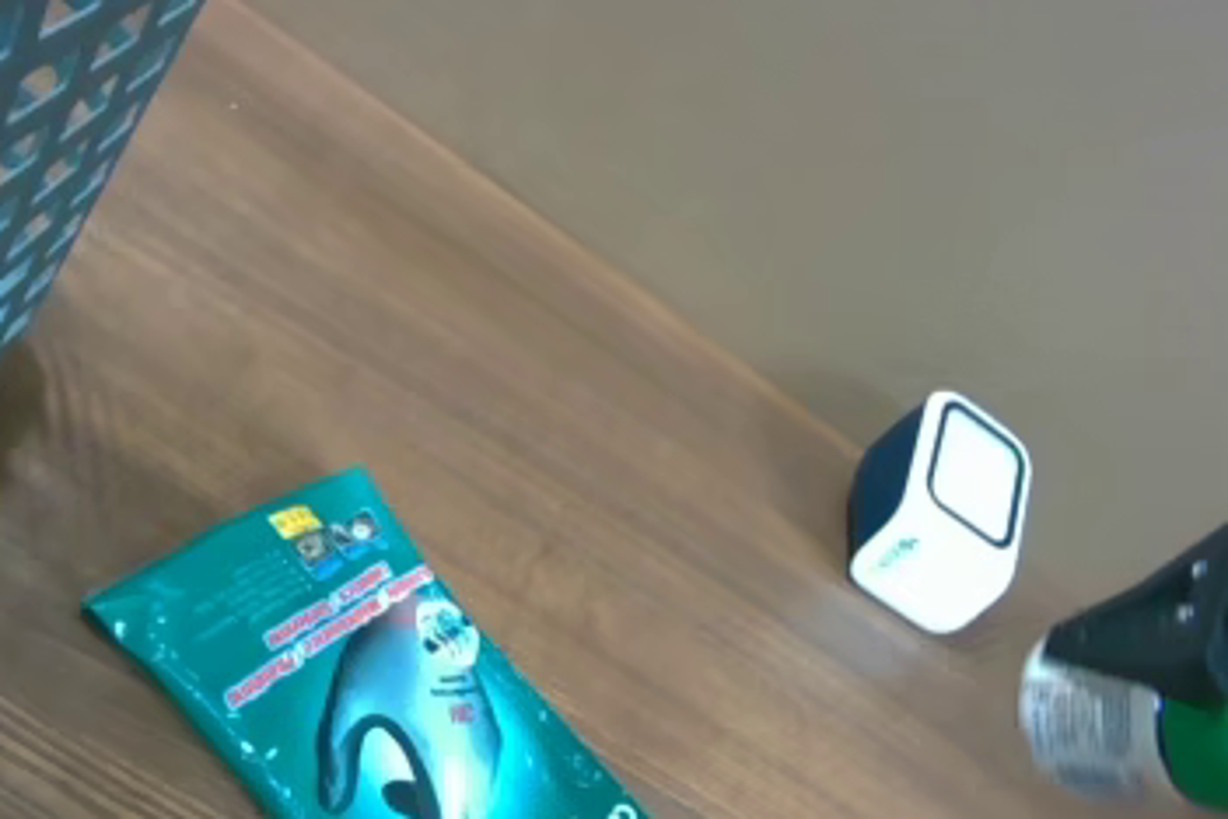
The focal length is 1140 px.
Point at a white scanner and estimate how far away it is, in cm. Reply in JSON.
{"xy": [942, 512], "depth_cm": 66.2}
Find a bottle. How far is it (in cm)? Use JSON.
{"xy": [1131, 726], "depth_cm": 39.2}
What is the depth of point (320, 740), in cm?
40.4
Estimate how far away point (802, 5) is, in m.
0.633
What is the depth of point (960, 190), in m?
0.678
